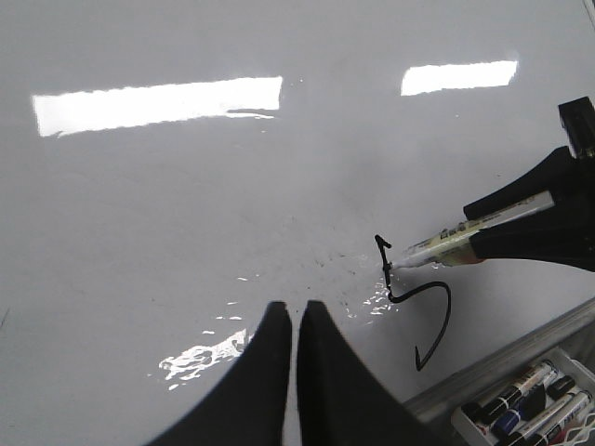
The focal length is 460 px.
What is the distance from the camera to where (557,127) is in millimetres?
499

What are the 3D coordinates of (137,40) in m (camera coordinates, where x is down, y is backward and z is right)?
(-0.103, -0.291, -0.101)

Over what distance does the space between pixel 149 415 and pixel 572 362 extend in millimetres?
571

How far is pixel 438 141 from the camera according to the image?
0.40 m

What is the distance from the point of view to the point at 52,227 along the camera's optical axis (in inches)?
9.56

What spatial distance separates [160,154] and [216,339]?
11.6 cm

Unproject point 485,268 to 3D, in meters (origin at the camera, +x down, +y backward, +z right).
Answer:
(0.055, -0.395, 0.161)

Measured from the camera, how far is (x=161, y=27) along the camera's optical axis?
0.987ft

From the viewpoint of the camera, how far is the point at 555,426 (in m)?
0.50

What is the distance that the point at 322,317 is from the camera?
0.10 m

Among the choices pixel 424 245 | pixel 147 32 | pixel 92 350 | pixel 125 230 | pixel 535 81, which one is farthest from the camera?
pixel 535 81

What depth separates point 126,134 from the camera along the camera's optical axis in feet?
0.90

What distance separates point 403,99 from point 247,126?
153 millimetres

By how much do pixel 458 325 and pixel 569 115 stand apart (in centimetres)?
17.5

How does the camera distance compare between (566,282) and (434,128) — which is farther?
(566,282)

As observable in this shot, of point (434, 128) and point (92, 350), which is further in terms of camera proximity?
point (434, 128)

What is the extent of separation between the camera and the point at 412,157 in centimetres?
38.5

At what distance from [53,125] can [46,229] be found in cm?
5.9

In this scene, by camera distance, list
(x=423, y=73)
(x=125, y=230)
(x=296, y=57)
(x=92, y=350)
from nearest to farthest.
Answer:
1. (x=92, y=350)
2. (x=125, y=230)
3. (x=296, y=57)
4. (x=423, y=73)

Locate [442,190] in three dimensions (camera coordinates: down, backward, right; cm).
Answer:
(-1.2, -39.3, 12.4)

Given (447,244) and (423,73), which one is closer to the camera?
(447,244)

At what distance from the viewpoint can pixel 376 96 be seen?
381mm

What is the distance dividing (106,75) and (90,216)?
3.43 inches
